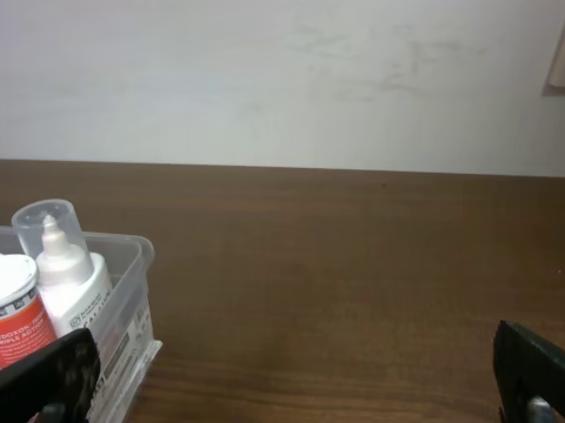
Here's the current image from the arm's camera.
How far is the surface at (449, 32) away from the surface at (473, 132)?
[A] 279 millimetres [B] 154 millimetres
-> [B] 154 millimetres
How far is the surface at (37, 59) away from the surface at (211, 327)?
[A] 516 millimetres [B] 1078 millimetres [C] 118 millimetres [D] 247 millimetres
-> [A] 516 millimetres
How far is the surface at (257, 306) away from the surface at (491, 229)?
[A] 309 millimetres [B] 155 millimetres [C] 78 millimetres [D] 617 millimetres
-> [A] 309 millimetres
I'd like to know which is nearer the camera: the surface at (211, 327) or the surface at (491, 229).
[A] the surface at (491, 229) [B] the surface at (211, 327)
-> [B] the surface at (211, 327)
So how far away from us is the surface at (473, 132) in this picture?
[A] 882 millimetres [B] 1336 millimetres [C] 582 millimetres
-> [C] 582 millimetres
Which has the lower depth value, the surface at (257, 306) or the surface at (403, 149)?
[A] the surface at (257, 306) [B] the surface at (403, 149)
-> [A] the surface at (257, 306)
What's the camera depth reading for the surface at (37, 59)?
[A] 571 millimetres [B] 1107 millimetres
-> [A] 571 millimetres
Give me the depth of the surface at (449, 32).
[A] 329 millimetres [B] 517 millimetres [C] 133 millimetres [D] 210 millimetres
-> [B] 517 millimetres
